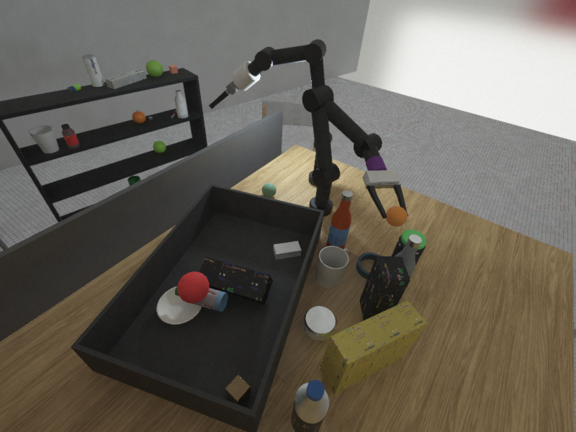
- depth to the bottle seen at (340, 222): 36 inches
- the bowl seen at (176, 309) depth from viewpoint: 32 inches
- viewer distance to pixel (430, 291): 36 inches
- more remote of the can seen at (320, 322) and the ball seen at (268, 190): the ball
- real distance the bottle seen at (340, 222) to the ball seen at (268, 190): 14 inches
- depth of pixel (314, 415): 21 inches
